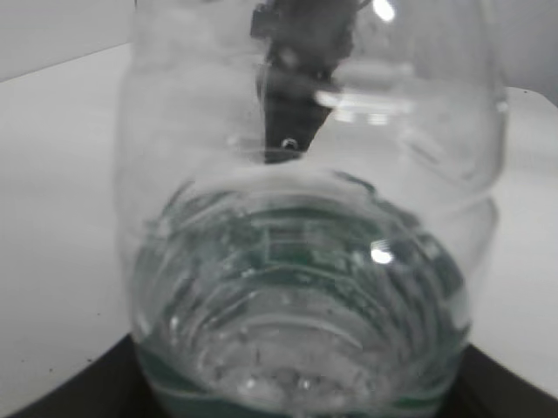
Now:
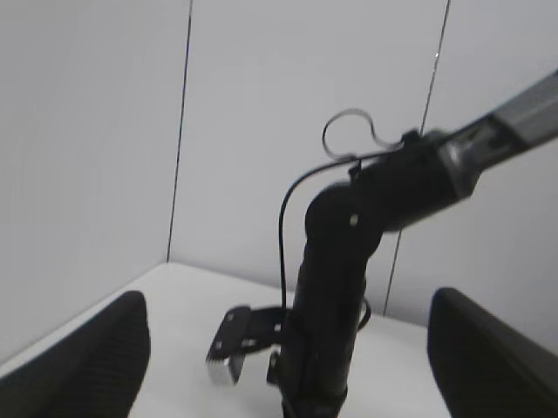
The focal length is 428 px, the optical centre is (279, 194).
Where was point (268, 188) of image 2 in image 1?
out of view
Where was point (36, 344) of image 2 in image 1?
out of view
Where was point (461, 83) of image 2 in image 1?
out of view
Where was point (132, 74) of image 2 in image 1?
out of view
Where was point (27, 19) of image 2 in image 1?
out of view
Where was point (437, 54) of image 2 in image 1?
out of view
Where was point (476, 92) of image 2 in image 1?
out of view
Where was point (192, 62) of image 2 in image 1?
out of view
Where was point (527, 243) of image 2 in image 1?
out of view
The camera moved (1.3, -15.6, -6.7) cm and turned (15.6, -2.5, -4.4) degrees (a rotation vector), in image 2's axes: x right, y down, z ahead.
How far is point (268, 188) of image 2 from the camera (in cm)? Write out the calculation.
Same point in image 1: out of view, so can't triangulate
Estimated depth ≈ 70.1 cm
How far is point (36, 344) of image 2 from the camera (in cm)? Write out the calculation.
Same point in image 1: out of view, so can't triangulate
Estimated depth ≈ 47.3 cm
